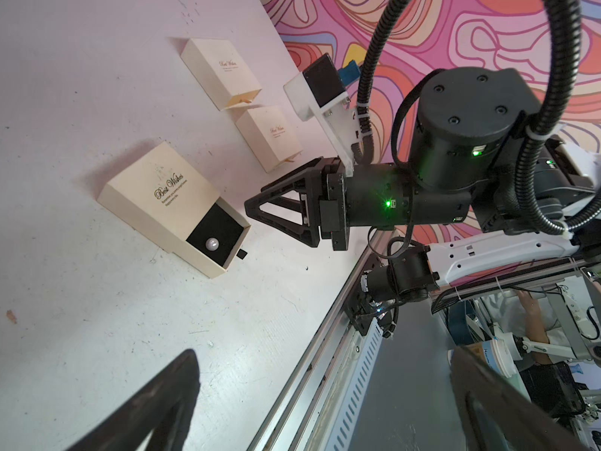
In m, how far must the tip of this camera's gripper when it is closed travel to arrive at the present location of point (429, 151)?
0.15

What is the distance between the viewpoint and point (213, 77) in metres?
0.39

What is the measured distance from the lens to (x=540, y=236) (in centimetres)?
34.6

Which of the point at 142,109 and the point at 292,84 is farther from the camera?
the point at 142,109

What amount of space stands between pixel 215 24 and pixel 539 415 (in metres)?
0.63

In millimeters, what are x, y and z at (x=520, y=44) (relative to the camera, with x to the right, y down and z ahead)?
(453, -348, 477)

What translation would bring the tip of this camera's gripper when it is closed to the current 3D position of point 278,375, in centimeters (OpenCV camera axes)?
(-3.4, 12.5, 22.4)

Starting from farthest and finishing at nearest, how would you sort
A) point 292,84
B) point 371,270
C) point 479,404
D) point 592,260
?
point 371,270, point 592,260, point 292,84, point 479,404

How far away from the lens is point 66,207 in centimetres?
23.8

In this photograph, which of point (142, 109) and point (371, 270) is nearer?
point (142, 109)

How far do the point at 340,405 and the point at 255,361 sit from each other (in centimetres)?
15.6

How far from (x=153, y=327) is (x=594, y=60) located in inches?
32.08

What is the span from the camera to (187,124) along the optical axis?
35.9 cm

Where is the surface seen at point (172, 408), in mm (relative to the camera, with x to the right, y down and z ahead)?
(-41, 56, 87)

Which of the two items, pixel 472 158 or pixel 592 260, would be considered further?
pixel 592 260

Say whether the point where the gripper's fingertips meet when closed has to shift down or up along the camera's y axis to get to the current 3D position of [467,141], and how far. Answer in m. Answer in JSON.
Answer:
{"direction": "up", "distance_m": 0.098}

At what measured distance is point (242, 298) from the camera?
323 millimetres

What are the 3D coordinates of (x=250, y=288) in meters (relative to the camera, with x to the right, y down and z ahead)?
(-0.063, 0.077, 0.336)

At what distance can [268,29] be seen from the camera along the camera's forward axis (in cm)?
63.7

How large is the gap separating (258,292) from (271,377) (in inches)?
3.76

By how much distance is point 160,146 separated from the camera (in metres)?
0.28

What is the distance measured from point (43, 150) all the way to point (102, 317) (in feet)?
0.48

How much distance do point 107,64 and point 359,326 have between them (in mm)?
497

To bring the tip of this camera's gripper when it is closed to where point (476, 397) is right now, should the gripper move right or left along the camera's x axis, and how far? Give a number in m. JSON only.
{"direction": "right", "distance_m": 0.047}

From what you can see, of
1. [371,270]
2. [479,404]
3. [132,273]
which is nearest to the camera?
[479,404]

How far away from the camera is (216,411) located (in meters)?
0.26

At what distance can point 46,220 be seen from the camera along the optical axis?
0.743 ft
